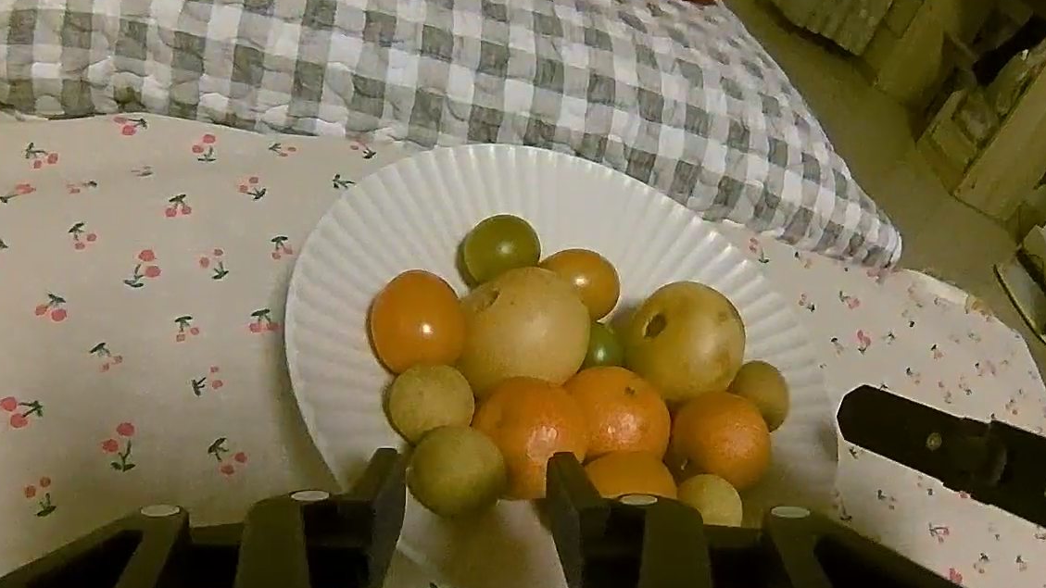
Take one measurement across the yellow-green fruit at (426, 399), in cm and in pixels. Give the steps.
True size ≈ 2.6 cm
Opposite edges: (387, 414), (469, 385)
Size in pixels = √((469 − 387)² + (414 − 385)²) = 87 px
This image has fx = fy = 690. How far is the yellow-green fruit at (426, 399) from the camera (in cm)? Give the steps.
Depth = focal length × true size ÷ size in pixels = 690 × 2.6 ÷ 87 = 20.6 cm
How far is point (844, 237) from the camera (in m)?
0.413
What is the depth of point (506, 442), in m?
0.199
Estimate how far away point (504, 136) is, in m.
0.341
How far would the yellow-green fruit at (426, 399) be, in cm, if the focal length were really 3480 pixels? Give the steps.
Depth = focal length × true size ÷ size in pixels = 3480 × 2.6 ÷ 87 = 104.0 cm
